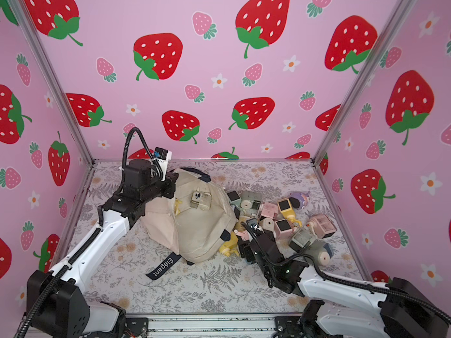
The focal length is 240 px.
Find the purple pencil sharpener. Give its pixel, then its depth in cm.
(299, 199), 100.0 cm
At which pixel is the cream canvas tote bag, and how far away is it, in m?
(191, 219), 1.036 m
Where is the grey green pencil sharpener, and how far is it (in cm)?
(251, 201), 100.6 cm
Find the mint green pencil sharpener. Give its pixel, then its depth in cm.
(234, 198), 99.5 cm
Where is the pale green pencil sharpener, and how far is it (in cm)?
(304, 236), 90.7 cm
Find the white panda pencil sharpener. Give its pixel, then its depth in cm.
(200, 200), 101.3 cm
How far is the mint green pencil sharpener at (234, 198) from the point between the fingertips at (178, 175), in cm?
31.4
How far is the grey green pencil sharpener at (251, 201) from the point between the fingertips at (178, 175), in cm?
37.9
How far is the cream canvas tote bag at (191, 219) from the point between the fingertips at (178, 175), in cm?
30.8
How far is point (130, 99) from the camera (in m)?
1.01
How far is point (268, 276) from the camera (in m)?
0.68
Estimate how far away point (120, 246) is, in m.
0.94
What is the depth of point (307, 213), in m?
1.04
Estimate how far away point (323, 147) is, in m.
1.19
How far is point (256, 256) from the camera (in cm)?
66.3
